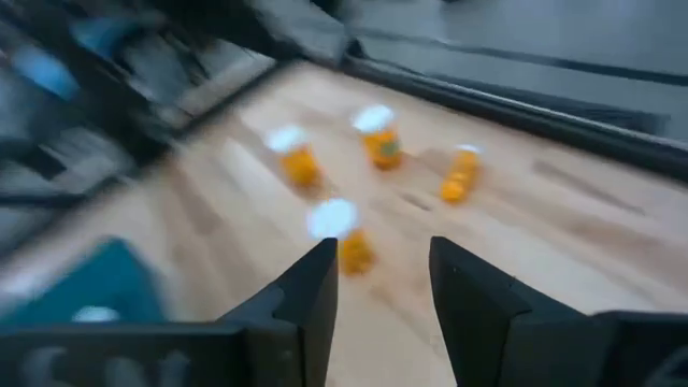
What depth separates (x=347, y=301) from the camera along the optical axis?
0.328 m

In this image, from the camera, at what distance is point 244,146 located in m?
0.615

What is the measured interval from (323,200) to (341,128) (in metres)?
0.153

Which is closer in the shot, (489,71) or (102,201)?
(102,201)

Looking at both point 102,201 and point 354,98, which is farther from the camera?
point 102,201

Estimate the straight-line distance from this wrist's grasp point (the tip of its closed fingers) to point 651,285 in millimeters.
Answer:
257

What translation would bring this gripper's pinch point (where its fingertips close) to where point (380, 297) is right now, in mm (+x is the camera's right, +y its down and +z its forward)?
(19, 73, 211)

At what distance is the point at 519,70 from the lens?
1.916 m

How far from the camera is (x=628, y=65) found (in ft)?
5.335

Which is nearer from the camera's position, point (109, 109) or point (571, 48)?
point (109, 109)

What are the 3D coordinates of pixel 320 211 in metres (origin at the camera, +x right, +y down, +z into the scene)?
(-0.025, 0.013, 0.325)

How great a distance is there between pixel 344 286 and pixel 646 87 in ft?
5.957

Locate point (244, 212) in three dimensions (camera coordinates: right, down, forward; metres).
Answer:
(-0.142, 0.020, 0.481)

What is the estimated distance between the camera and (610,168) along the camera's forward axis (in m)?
0.328

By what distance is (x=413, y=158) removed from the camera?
17.15 inches

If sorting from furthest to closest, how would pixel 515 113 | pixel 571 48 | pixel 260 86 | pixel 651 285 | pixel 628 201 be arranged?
pixel 571 48, pixel 260 86, pixel 515 113, pixel 628 201, pixel 651 285

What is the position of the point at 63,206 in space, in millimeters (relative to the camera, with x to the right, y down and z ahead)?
(-518, 17, 630)

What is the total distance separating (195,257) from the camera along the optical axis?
450mm

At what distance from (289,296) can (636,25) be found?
2.484m

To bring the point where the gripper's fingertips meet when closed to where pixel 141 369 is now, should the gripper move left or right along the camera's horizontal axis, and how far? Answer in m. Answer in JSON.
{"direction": "left", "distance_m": 0.033}

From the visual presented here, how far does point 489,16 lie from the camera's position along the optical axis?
8.235ft

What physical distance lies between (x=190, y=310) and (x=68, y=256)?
0.336 m

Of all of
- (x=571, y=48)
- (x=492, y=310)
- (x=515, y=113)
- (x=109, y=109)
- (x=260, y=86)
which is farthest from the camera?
(x=571, y=48)

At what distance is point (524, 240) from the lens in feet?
1.015

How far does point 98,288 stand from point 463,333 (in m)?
0.492

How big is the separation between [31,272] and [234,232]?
40.3cm

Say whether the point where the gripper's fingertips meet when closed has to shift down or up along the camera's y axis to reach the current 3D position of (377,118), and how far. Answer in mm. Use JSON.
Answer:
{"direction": "up", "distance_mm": 108}
